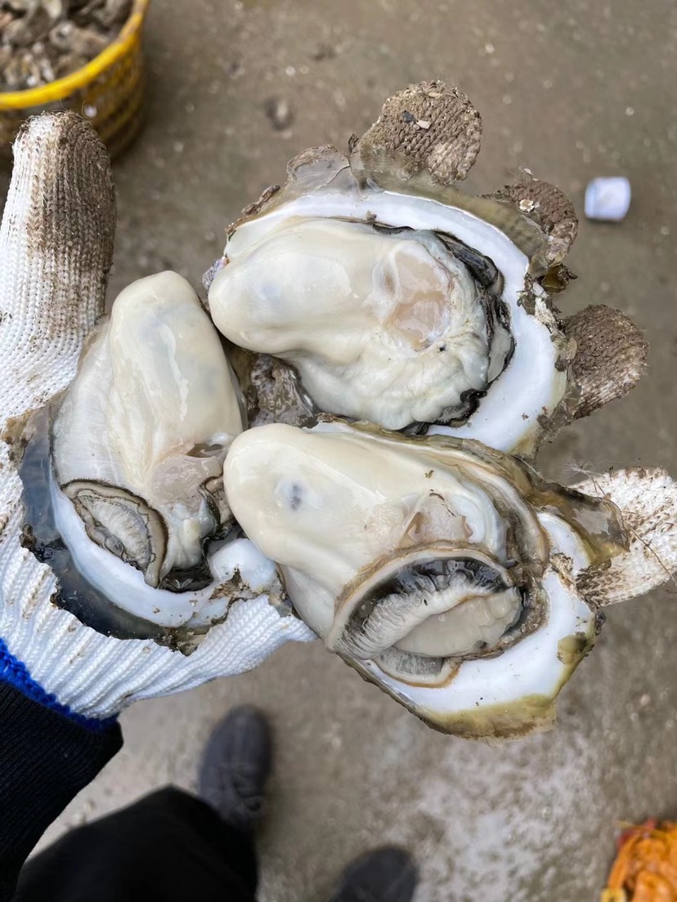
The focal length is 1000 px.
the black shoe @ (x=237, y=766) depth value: 1382 millimeters.
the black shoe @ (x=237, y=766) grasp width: 94 millimeters.
